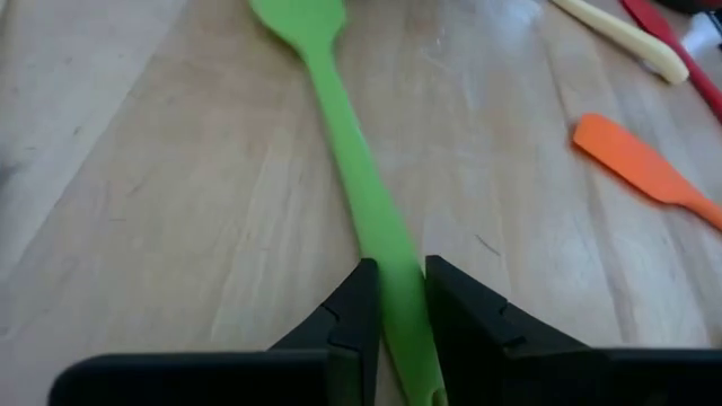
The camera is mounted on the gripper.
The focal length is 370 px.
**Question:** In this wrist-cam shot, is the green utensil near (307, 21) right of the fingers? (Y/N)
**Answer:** N

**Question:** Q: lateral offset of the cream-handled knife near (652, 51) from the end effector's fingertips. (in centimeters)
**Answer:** 17.5 cm to the right or so.

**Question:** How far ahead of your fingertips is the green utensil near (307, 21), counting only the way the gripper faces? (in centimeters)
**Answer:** Estimated 6.1 cm.

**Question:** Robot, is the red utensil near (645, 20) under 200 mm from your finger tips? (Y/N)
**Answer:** N

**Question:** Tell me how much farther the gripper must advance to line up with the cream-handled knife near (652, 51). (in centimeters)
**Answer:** 15.7 cm ahead.

